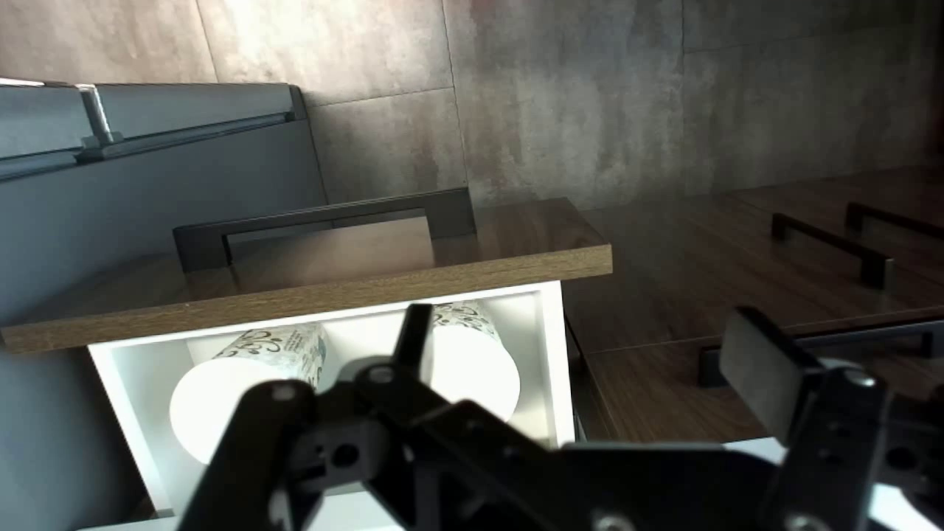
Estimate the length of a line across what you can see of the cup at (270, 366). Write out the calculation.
Physical span ≈ 13.2 cm
Edge pixels: (174, 433), (324, 329)
Span in the image = √((324 − 174)² + (433 − 329)²) = 183 px
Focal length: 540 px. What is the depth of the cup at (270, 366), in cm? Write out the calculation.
Distance = focal length × physical span ÷ span in the image = 540 × 13.2 ÷ 183 = 39.0 cm
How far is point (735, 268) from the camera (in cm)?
68.0
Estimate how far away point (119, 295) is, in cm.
37.1
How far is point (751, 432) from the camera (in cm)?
38.6
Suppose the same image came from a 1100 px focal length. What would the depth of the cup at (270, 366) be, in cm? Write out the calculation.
Distance = focal length × physical span ÷ span in the image = 1100 × 13.2 ÷ 183 = 79.3 cm
